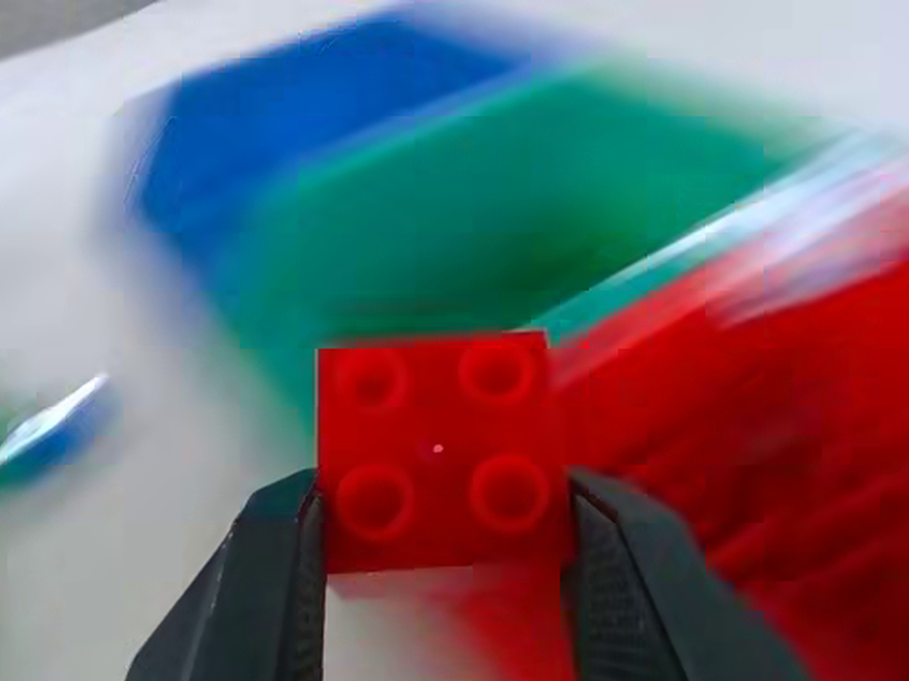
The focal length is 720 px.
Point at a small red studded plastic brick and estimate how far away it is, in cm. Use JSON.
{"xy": [440, 462], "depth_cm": 9.1}
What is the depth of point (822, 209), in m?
0.178
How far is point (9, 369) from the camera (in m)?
0.303
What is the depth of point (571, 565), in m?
0.088
